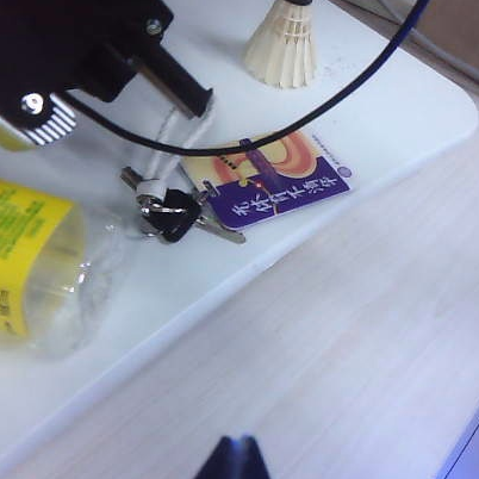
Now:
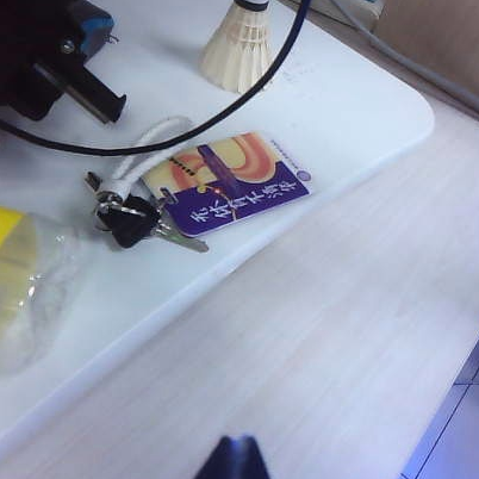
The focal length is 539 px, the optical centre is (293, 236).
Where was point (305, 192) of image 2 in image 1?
[345, 188]
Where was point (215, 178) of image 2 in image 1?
[256, 172]
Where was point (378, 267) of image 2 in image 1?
[416, 266]
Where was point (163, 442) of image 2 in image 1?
[200, 432]
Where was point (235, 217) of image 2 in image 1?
[275, 211]
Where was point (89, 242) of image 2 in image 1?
[137, 232]
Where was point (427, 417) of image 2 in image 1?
[464, 420]
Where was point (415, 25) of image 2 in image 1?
[459, 21]
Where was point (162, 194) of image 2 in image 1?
[205, 187]
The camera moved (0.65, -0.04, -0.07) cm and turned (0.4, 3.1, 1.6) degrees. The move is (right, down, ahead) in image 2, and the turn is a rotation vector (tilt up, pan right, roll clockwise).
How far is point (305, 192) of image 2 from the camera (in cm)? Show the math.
In image 1: (345, 188)
Lens distortion: small
Corrected for the turn = (345, 188) rotated by (-0.4, -3.1, -1.6) degrees = (314, 191)
Disparity in x = 314 - 305 = 9 px, too small to triangulate
Depth ≈ 37.1 cm
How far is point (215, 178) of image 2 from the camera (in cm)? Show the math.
In image 1: (256, 172)
Lens distortion: small
Corrected for the turn = (256, 172) rotated by (-0.4, -3.1, -1.6) degrees = (225, 177)
Disparity in x = 225 - 215 = 10 px
Pixels from centre = 225 - 293 = -68 px
Depth = (focal length × move right - pixels from centre × move ahead) / disparity = (539 × 0.65 - (-68) × (-0.07)) / 10 = (350.35 - 4.76) / 10 = 345.59 / 10 = 34.6 cm
